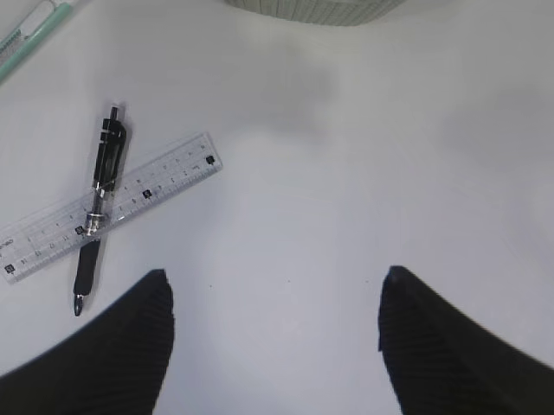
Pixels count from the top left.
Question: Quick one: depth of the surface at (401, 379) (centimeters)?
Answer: 10.3

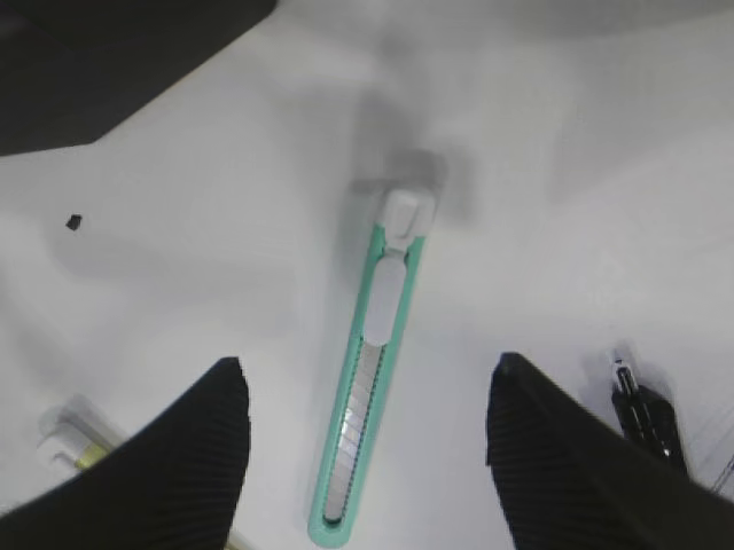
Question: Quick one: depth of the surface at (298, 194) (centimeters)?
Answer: 16.9

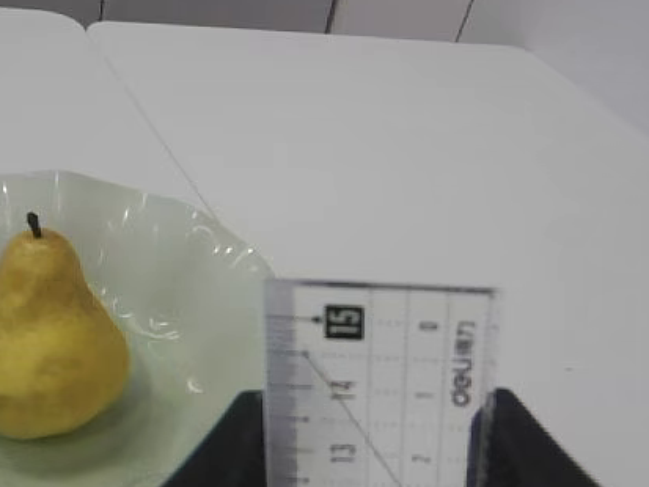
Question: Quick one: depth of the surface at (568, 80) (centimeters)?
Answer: 101.8

